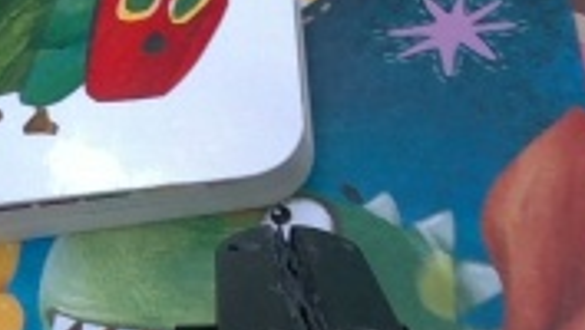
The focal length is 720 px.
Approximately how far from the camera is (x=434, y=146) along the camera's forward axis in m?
0.127

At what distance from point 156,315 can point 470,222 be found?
0.175 feet

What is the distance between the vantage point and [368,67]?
0.139 metres

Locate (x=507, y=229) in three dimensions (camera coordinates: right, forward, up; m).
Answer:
(0.034, 0.116, -0.010)

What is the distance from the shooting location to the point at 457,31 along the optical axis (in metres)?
0.140

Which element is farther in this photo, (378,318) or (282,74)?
(282,74)

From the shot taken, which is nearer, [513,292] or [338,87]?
[513,292]

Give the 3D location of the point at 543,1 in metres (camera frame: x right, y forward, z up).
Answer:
(0.046, 0.141, 0.030)

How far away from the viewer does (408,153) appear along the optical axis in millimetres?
127

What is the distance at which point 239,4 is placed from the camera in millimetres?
138

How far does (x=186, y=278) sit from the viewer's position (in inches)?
4.74

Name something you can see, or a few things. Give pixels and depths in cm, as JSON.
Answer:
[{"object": "monster picture book", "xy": [418, 179], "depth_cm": 12.4}]

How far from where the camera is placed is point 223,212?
0.414ft

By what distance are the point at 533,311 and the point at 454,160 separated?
2.9cm

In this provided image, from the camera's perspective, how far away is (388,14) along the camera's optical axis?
146 millimetres

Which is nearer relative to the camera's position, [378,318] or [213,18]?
[378,318]

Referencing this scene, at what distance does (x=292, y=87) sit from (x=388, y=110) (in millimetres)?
19

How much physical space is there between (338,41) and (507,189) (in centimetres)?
4.5
